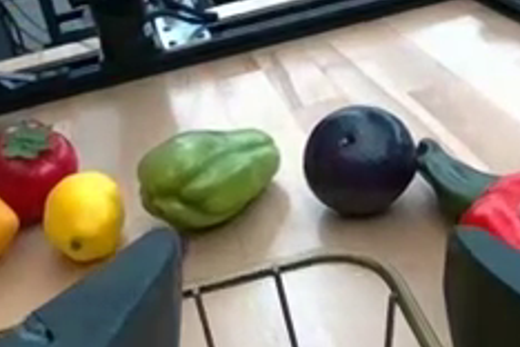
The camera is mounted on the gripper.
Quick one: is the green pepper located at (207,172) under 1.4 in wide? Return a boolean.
False
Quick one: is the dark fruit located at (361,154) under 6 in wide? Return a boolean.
True
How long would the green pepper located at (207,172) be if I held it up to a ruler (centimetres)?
9
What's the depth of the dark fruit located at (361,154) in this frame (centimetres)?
42
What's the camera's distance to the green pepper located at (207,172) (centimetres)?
44
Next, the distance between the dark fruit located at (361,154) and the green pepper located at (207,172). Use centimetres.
9
